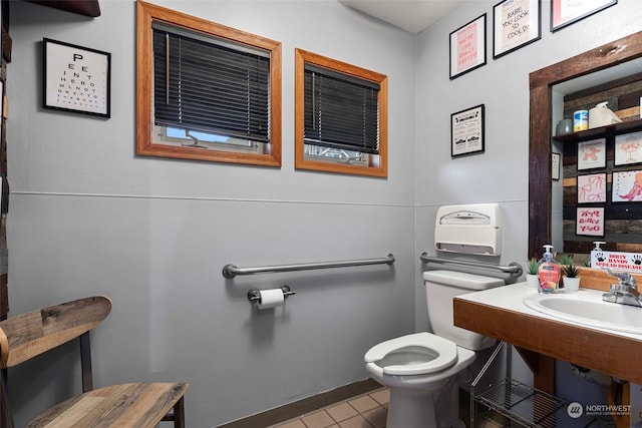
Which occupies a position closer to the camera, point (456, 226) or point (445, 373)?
point (445, 373)

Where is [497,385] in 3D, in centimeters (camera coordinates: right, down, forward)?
(91, 88, 162)

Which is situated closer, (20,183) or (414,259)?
(20,183)

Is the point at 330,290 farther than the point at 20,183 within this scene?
Yes

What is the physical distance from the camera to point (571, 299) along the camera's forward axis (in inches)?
50.0

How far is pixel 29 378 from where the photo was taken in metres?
1.23

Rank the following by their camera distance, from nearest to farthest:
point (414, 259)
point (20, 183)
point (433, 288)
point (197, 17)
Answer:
point (20, 183) < point (197, 17) < point (433, 288) < point (414, 259)

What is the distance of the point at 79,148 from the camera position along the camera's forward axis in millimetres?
1319

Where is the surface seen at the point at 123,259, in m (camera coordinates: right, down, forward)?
(-0.87, 0.20, 1.39)

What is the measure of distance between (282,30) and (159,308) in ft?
5.14

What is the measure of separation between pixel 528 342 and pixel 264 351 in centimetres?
122

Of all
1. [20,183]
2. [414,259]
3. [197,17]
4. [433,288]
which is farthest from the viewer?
[414,259]

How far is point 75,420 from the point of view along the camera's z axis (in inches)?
40.3

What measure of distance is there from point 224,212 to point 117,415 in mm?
890

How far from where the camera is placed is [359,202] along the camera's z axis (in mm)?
2004

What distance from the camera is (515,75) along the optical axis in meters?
1.65

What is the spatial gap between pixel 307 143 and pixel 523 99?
116 centimetres

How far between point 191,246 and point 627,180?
1.92 meters

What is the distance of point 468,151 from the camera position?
1.87 metres

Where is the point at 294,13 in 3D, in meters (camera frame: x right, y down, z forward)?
(-0.15, -1.13, 1.78)

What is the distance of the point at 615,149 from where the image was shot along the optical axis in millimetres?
1336

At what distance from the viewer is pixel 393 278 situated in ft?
6.99

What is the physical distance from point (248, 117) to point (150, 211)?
0.69 m
